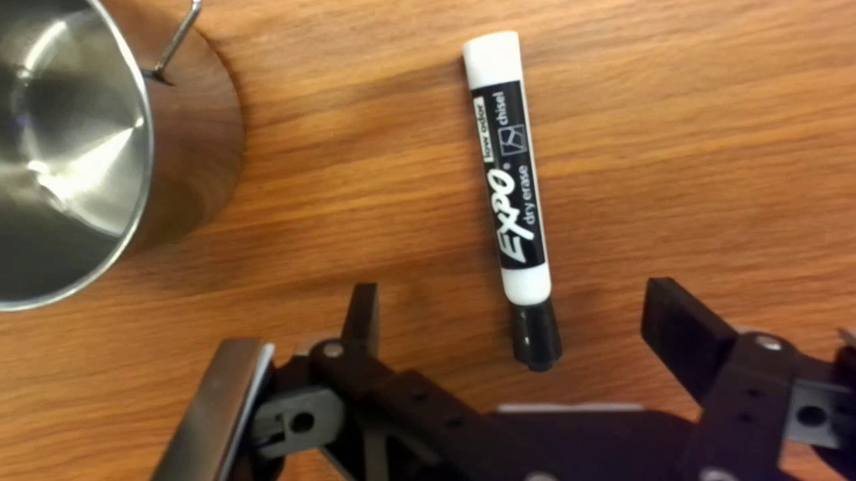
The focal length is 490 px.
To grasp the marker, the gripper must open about 0.017 meters.
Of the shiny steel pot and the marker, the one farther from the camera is the shiny steel pot.
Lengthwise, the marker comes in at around 0.120 meters.
